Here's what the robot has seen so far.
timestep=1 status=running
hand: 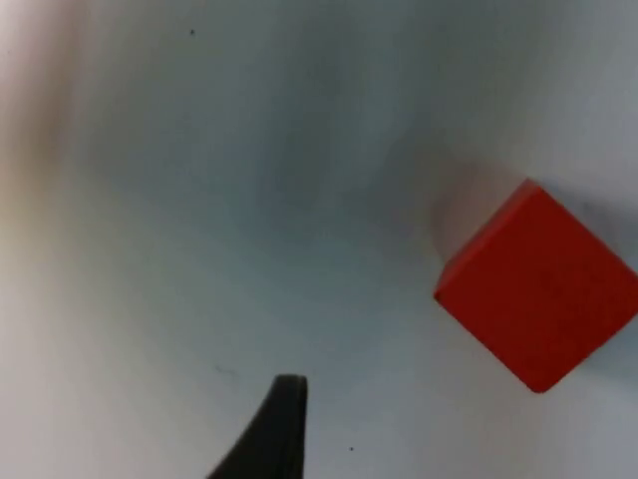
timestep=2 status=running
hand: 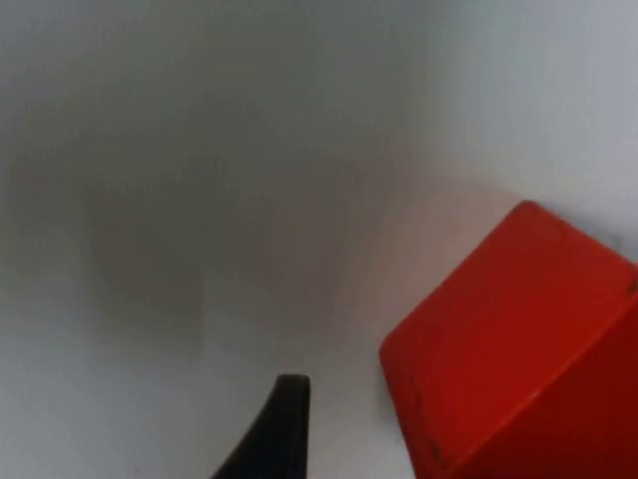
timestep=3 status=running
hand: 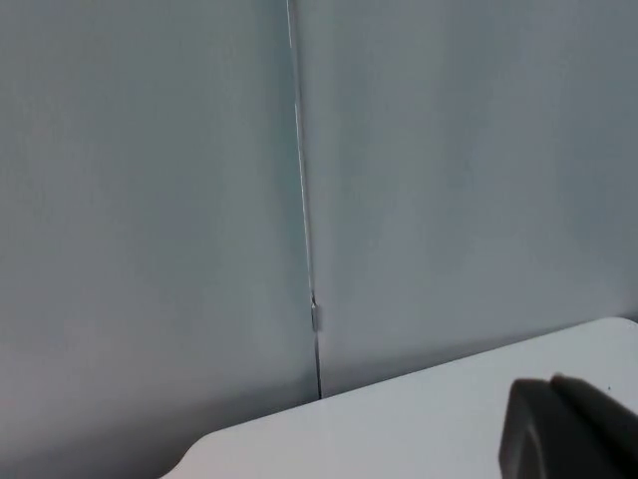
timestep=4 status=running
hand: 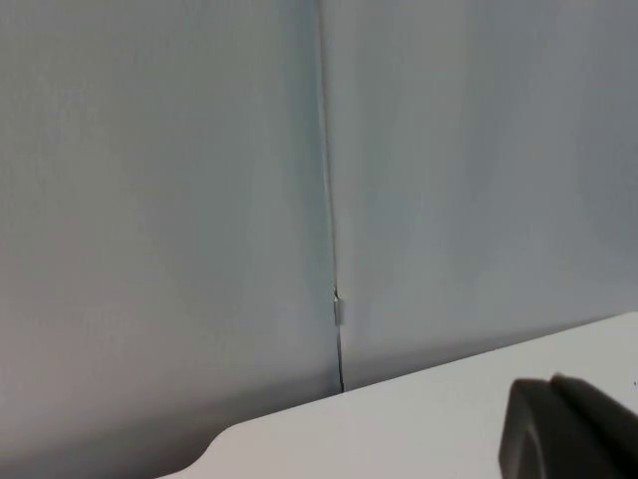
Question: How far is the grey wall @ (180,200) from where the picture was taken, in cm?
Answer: That's 48.7 centimetres.

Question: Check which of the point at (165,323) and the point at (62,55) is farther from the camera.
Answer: I'd go with the point at (165,323).

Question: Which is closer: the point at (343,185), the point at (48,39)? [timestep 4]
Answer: It's the point at (48,39).

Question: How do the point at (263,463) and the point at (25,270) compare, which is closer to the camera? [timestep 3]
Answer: Pretty sure it's the point at (25,270).

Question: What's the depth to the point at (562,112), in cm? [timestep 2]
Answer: Approximately 12.9 centimetres.

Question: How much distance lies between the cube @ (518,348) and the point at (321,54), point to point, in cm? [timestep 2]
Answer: ~6.9 centimetres

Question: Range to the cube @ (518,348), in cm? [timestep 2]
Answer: That's 10.1 centimetres.

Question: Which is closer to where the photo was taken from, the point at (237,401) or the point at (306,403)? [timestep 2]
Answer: The point at (306,403), by the look of it.

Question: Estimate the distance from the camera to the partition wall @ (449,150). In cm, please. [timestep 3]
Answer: I'd say 52.3 centimetres.

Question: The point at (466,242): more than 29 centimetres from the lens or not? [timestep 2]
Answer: no

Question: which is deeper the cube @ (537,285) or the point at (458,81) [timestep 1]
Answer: It's the point at (458,81).

